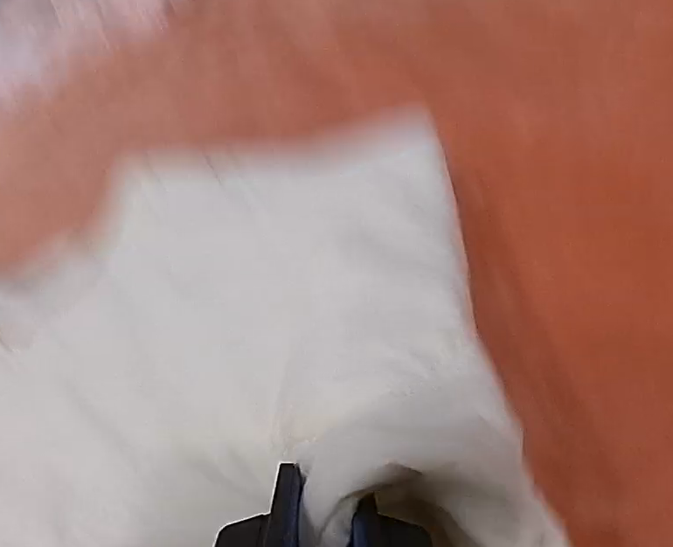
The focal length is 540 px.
Pixel [323, 266] lies at roughly 7.7 inches from the camera.
The photo places pixel [537, 138] at a depth of 10.4 inches.
As for pixel [511, 155] and pixel [650, 486], the farther away is pixel [511, 155].
Comparing how far pixel [71, 120] and pixel [309, 535] are from the camera, the farther is pixel [71, 120].
Pixel [551, 199] has a depth from the camera of 8.9 inches.
The 3D distance between pixel [551, 199] and pixel [537, 138] comes to 2.1 inches.
Measured in 3D, the distance from pixel [71, 120] to pixel [309, 535] is 28.2 inches.
